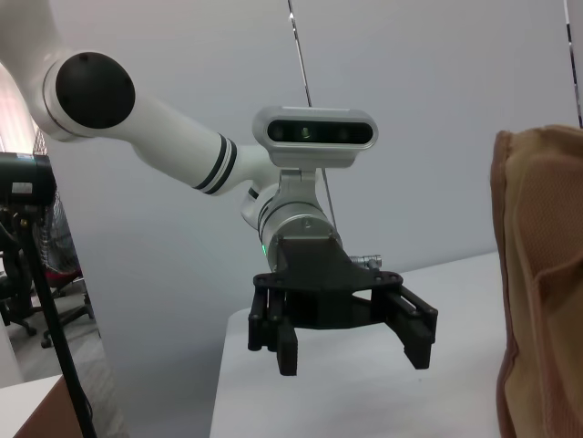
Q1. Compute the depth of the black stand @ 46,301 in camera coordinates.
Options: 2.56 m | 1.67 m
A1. 1.67 m

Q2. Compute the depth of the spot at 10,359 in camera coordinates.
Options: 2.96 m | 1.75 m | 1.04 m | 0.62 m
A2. 2.96 m

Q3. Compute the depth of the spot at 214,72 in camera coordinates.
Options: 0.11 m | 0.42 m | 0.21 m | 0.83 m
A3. 0.83 m

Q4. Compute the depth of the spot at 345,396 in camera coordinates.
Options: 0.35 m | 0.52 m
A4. 0.52 m

